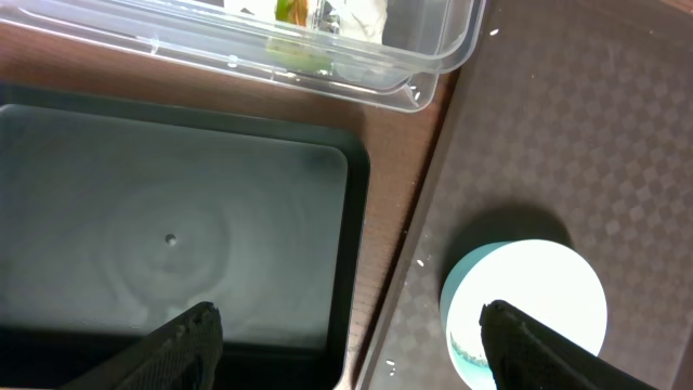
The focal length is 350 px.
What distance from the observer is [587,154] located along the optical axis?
11.50 inches

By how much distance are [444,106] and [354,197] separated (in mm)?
102

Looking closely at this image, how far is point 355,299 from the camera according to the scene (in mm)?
281

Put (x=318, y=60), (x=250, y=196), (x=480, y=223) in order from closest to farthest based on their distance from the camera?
(x=318, y=60)
(x=250, y=196)
(x=480, y=223)

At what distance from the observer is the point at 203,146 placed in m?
0.257

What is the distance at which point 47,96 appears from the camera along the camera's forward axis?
234 mm

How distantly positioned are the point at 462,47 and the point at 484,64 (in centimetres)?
12.2

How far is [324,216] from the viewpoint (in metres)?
0.271

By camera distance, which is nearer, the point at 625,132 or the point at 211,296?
the point at 211,296

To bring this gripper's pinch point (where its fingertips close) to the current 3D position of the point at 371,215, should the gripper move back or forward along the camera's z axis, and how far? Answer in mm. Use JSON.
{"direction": "forward", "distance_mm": 183}

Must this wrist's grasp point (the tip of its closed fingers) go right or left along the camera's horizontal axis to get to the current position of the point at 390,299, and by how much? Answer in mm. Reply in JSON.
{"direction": "right", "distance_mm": 34}

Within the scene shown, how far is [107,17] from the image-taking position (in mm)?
235

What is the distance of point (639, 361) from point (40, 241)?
499 millimetres

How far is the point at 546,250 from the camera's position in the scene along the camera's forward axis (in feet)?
0.816

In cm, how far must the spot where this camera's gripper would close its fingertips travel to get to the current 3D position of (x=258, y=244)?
18.4

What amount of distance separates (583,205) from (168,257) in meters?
0.336

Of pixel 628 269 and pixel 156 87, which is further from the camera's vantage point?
pixel 628 269

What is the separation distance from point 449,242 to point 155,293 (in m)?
0.230

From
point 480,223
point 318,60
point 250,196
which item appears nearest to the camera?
point 318,60

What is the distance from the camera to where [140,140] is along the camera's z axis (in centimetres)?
25.1

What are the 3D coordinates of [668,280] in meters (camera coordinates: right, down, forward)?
(0.284, 0.075, 0.309)

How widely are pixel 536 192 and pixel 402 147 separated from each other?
11.9 centimetres

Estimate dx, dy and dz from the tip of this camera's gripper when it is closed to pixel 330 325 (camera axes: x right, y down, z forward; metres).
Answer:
(-0.013, 0.068, 0.181)

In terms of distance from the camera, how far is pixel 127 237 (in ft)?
0.838

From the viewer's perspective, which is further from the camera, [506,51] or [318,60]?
[506,51]

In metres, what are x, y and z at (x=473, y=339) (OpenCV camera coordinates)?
(0.098, 0.113, 0.276)

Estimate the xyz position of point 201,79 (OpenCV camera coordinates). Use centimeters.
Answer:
(-10.7, -8.4, 25.4)
